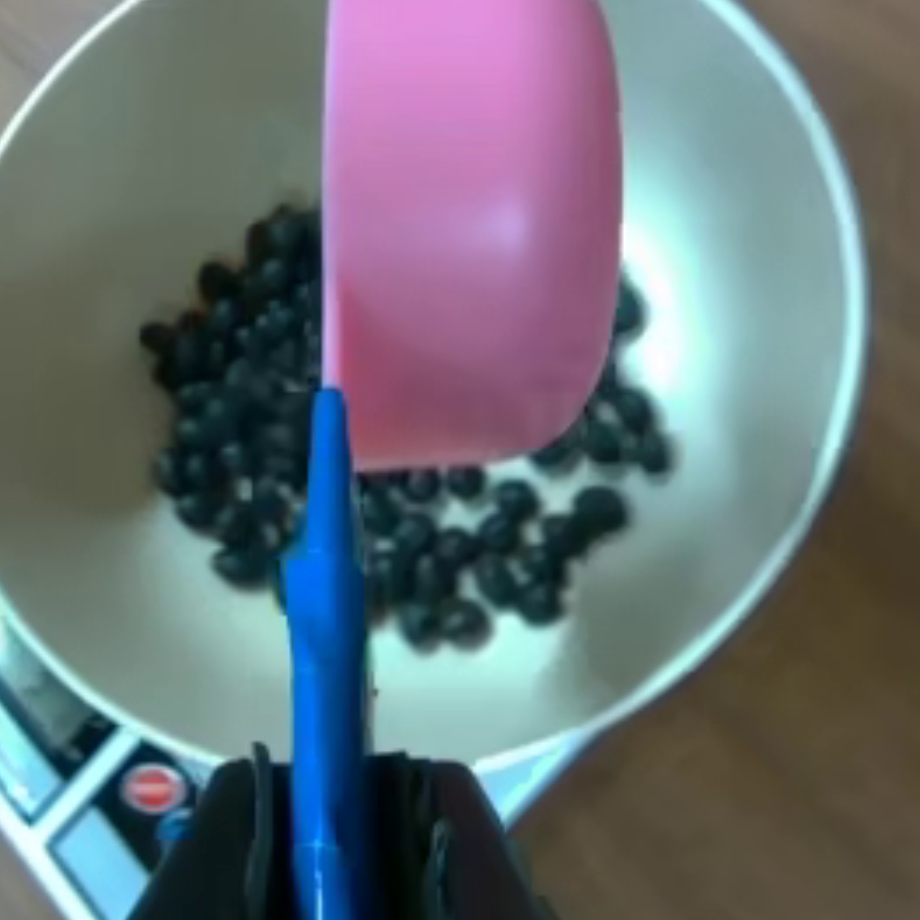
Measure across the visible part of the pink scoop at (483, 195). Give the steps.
Physical span ≈ 3.4 cm
Opposite edges: (323, 195), (620, 195)
Apparent span = 620 − 323 = 297 px
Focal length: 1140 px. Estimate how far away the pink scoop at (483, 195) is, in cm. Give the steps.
Depth = focal length × physical span / apparent span = 1140 × 3.4 / 297 = 13.1 cm
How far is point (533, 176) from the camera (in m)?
0.125
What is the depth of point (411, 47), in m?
0.128
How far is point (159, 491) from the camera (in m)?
0.263
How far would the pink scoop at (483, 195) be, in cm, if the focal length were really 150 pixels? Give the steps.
Depth = focal length × physical span / apparent span = 150 × 3.4 / 297 = 1.7 cm
